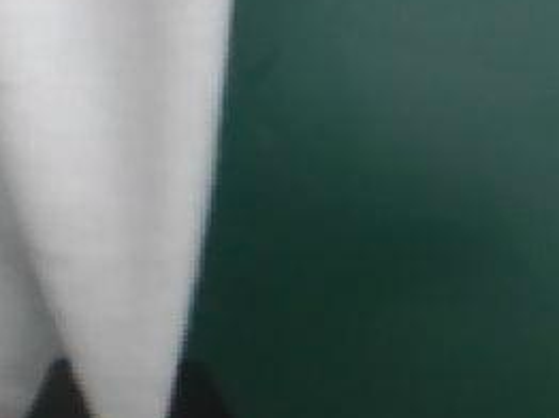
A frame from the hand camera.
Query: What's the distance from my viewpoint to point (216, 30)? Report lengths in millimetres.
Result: 127 millimetres
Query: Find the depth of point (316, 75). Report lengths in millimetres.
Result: 149 millimetres
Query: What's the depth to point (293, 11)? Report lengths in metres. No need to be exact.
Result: 0.15 metres
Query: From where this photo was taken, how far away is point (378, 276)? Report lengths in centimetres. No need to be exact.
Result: 16 centimetres
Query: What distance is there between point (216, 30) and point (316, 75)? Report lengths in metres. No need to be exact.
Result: 0.03 metres
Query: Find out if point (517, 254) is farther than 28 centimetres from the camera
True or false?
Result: false
